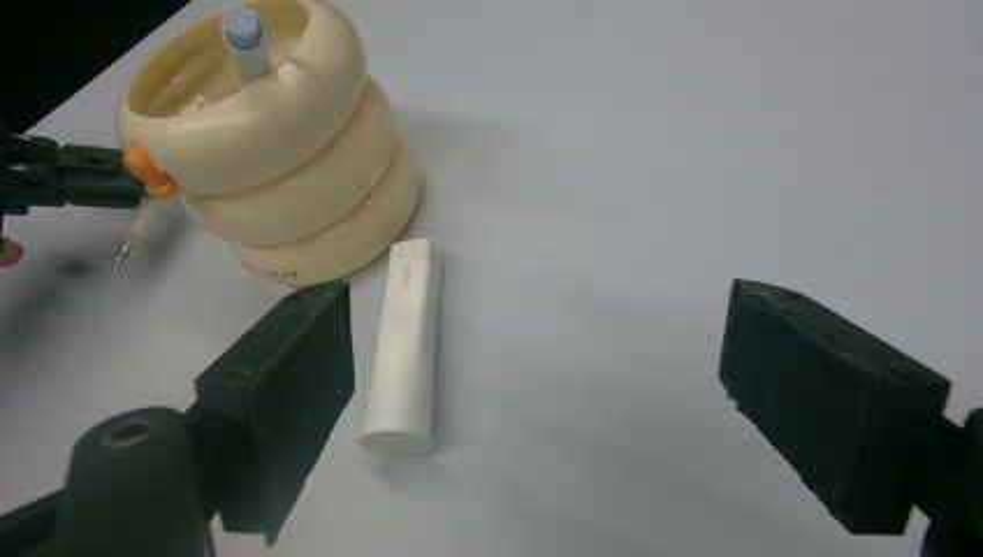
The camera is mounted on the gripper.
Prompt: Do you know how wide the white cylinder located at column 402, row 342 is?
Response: 2.2 centimetres.

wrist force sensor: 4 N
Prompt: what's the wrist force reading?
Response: 4 N

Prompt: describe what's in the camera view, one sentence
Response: Two dark gripper jaws are open over a white surface with a slim white stick-like object and a cream tiered container holding a blue-topped pen, while another dark gripper shows at the left edge.

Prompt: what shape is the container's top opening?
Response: Round

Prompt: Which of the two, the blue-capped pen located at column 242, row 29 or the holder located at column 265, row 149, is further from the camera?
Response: The holder.

